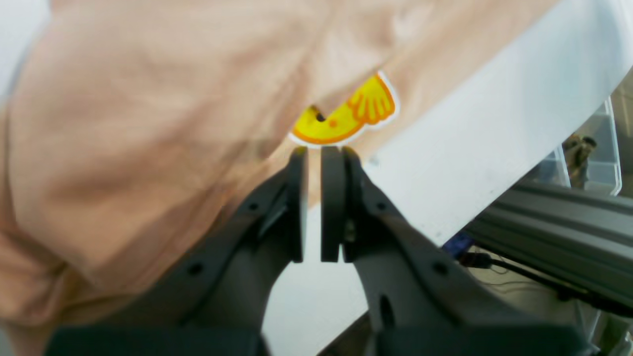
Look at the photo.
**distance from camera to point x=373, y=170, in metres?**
~0.185 metres

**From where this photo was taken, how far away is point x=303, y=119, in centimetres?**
~15.8 centimetres

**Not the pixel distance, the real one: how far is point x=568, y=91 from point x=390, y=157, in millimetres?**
~179 millimetres

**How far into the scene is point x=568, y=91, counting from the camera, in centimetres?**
~22.7 centimetres

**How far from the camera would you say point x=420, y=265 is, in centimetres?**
~6.2 centimetres

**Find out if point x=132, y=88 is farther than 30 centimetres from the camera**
No

